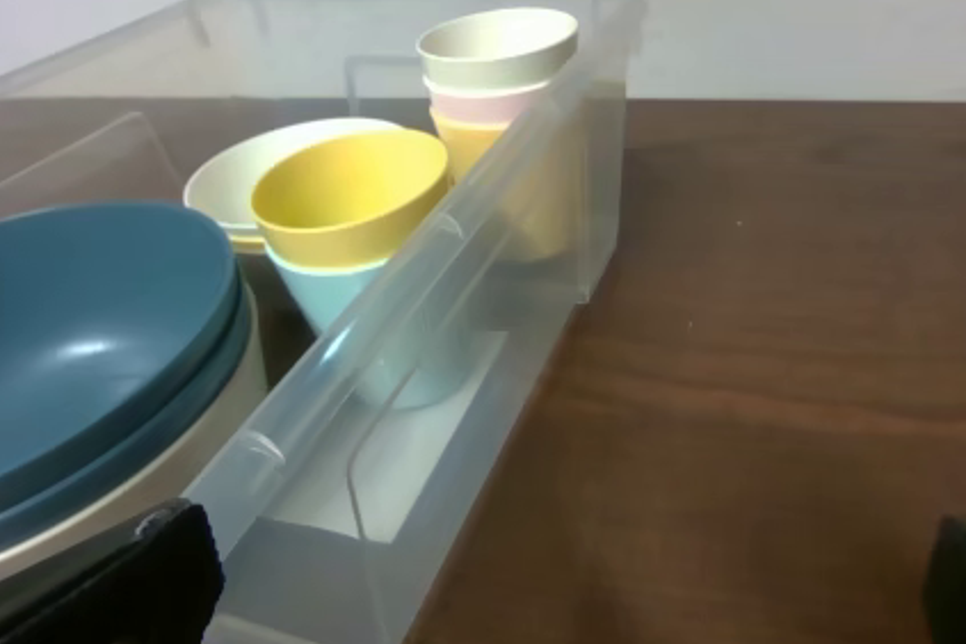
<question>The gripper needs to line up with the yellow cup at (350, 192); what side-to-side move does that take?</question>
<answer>Measured sideways from the fingers, the position of the yellow cup at (350, 192) is 8.4 centimeters left.</answer>
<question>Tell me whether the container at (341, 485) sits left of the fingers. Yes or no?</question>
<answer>yes</answer>
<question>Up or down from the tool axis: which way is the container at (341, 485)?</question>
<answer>In the gripper's frame, the vertical direction toward the container at (341, 485) is down.</answer>
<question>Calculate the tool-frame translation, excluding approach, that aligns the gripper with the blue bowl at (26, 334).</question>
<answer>In the gripper's own frame, pointing the fingers straight at the blue bowl at (26, 334) calls for a shift of 22.5 centimeters left and 7.0 centimeters down.</answer>
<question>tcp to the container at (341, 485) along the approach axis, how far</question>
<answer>Ignoring sideways offset, the container at (341, 485) is ahead of the fingertips along the tool axis by 6.5 centimeters.</answer>
